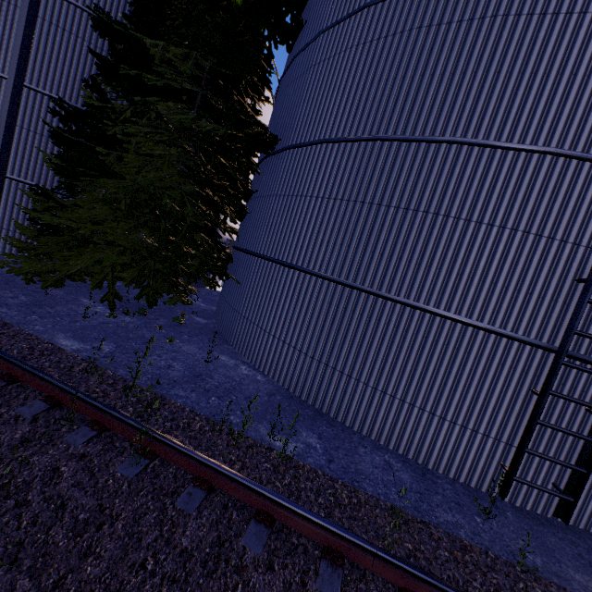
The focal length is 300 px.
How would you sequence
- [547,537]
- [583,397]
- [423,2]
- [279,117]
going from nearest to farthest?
[547,537], [583,397], [423,2], [279,117]

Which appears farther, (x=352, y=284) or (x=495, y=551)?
(x=352, y=284)

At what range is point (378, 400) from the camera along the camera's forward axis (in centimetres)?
588

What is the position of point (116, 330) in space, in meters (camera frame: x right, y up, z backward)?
(-4.43, -0.85, -7.29)

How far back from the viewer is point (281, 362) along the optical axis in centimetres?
719

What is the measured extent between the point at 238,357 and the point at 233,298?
2.16m

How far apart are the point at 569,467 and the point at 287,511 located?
4.69 m

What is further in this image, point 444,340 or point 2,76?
point 2,76

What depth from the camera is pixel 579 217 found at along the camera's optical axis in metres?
4.84

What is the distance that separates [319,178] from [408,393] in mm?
5169

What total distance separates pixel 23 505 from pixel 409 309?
5738 mm

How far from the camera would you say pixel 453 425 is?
17.6 feet

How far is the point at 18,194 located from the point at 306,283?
11.2m

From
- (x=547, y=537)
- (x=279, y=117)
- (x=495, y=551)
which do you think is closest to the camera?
(x=495, y=551)

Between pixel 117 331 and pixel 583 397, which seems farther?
pixel 117 331

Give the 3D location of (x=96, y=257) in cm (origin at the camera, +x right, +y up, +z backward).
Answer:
(-607, 117, -902)

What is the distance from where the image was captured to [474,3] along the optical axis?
5.45 metres

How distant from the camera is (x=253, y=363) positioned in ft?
25.7

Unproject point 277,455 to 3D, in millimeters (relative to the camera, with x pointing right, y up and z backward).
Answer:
(-283, -2384, -4422)

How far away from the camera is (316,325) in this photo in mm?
6660

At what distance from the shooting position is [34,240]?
33.0 ft

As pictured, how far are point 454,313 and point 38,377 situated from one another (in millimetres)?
6645

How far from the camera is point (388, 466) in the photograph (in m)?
5.14
